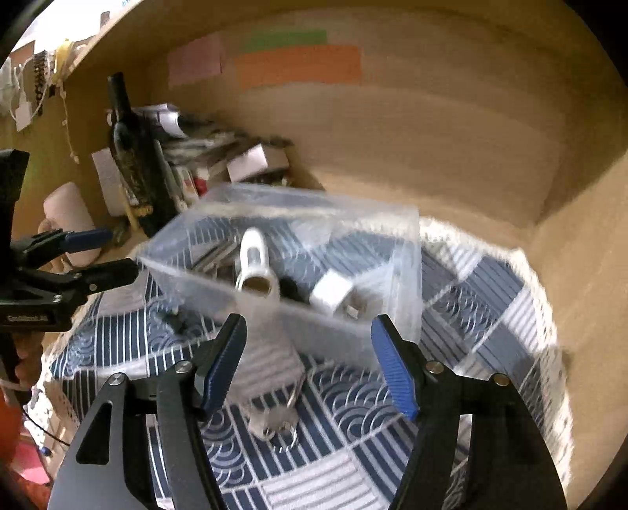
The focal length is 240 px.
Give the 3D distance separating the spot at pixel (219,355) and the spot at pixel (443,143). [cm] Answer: Close to 34.8 centimetres.
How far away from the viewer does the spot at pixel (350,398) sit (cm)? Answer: Close to 17.3 centimetres.
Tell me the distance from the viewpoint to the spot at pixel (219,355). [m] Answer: It's 0.082 metres away.
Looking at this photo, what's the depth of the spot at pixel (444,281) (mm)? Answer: I'd estimate 259 millimetres.
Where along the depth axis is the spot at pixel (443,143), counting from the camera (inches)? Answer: That's 10.5 inches.
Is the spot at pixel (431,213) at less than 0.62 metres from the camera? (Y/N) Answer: Y.
